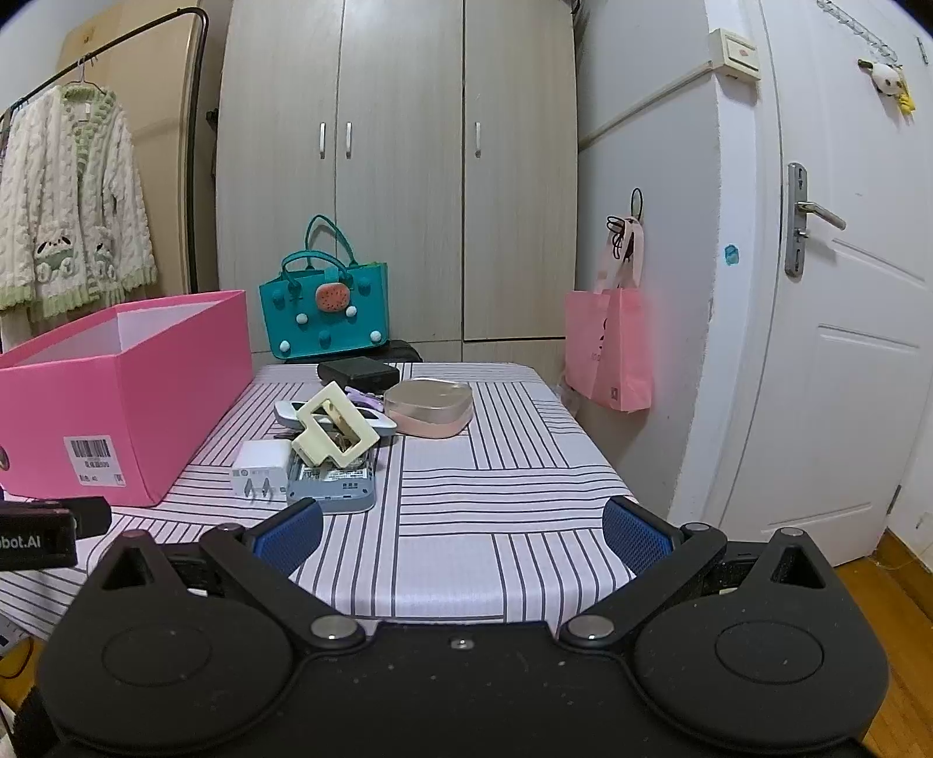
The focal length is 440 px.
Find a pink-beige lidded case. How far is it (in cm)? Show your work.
Position in the image: (429, 409)
Endpoints: (383, 408), (473, 408)
Apparent size = 473 - 383 = 90 px
Physical size ≈ 7.9 cm
Depth = focal length * physical size / apparent size = 440 * 7.9 / 90 = 38.6 cm
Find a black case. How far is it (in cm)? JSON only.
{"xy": [357, 372], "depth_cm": 43.9}
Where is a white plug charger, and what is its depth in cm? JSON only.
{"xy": [261, 465], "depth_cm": 27.0}
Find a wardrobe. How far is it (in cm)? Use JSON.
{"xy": [397, 175], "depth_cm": 109.0}
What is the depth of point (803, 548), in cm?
6.8
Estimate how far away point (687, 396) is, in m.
0.764
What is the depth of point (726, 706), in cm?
3.5
